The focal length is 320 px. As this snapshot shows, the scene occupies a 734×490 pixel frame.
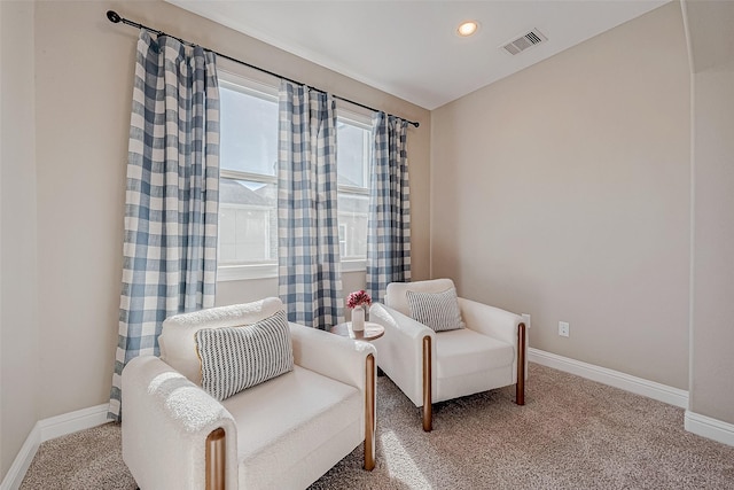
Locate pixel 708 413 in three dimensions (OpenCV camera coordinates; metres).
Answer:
(1.93, 0.95, 1.81)

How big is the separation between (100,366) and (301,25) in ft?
8.68

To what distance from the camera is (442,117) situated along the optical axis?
371cm

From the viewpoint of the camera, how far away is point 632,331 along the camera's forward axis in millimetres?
2326

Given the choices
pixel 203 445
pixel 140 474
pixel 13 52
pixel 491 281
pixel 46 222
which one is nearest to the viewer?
pixel 203 445

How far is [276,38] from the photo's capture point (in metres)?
2.53

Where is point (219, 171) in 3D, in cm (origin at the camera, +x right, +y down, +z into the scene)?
(-104, -52, 226)

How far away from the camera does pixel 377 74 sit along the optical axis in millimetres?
3068

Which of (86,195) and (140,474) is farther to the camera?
(86,195)

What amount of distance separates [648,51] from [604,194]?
1.00m

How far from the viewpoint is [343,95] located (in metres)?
3.02

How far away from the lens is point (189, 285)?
6.82 feet

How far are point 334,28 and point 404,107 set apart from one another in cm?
132

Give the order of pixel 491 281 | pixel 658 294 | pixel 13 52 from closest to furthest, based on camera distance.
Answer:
pixel 13 52 < pixel 658 294 < pixel 491 281

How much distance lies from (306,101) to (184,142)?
1.04 m

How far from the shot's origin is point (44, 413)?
68.6 inches

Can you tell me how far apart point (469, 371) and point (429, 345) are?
0.35 metres

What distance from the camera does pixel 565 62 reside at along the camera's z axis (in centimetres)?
266

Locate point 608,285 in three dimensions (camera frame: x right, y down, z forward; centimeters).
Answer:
(184, 31, 244)

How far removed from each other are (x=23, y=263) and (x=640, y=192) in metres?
3.71

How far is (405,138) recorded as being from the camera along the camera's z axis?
11.4 ft

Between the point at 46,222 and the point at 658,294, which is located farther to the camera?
the point at 658,294
